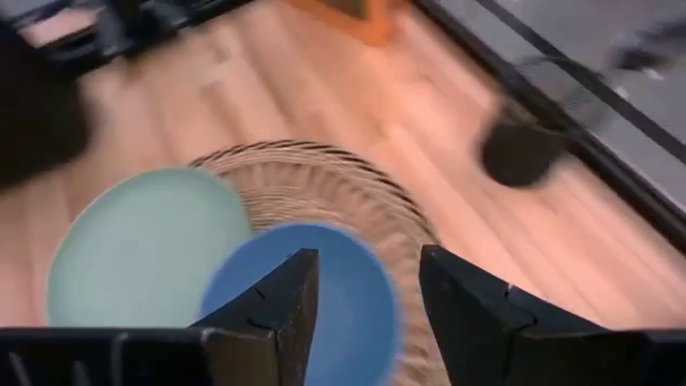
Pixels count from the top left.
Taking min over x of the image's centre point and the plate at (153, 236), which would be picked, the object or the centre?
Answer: The object.
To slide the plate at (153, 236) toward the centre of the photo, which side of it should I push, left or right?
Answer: Left.
